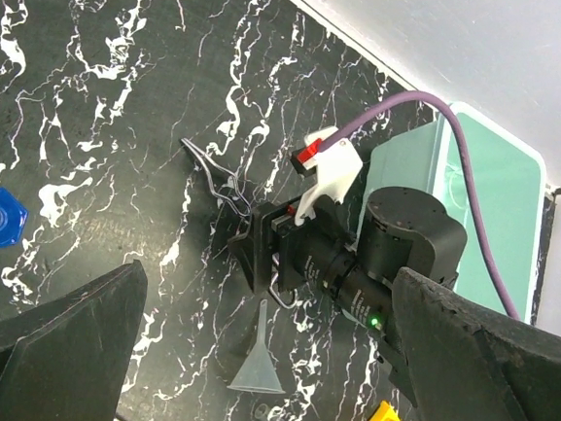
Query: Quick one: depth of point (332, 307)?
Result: Approximately 21.7 inches.
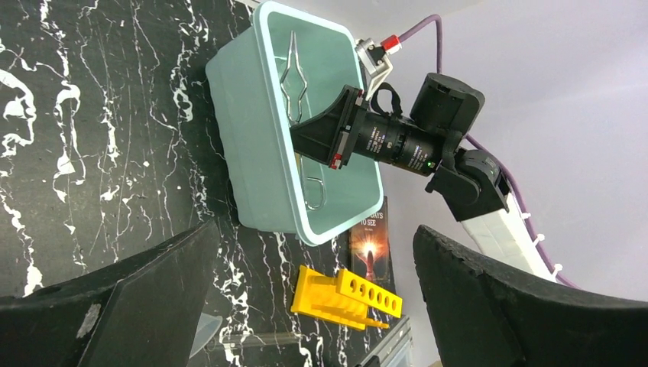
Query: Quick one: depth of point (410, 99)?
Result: Approximately 32.9 inches.
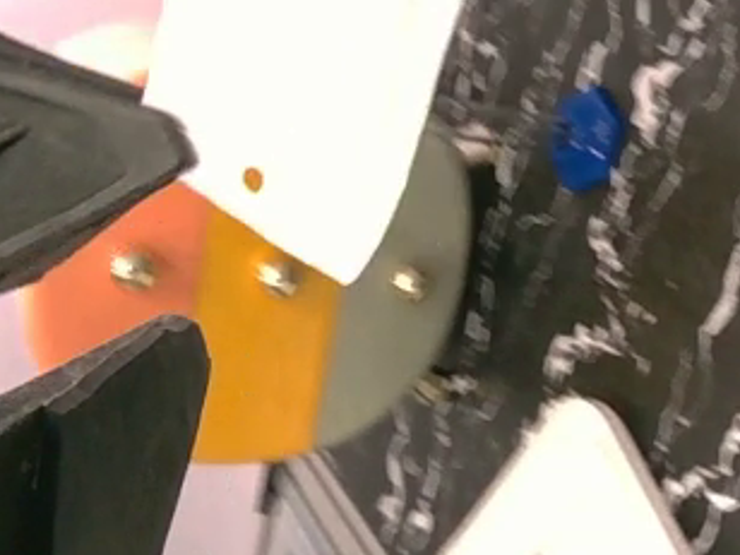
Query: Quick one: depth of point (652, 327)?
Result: Approximately 19.4 inches.
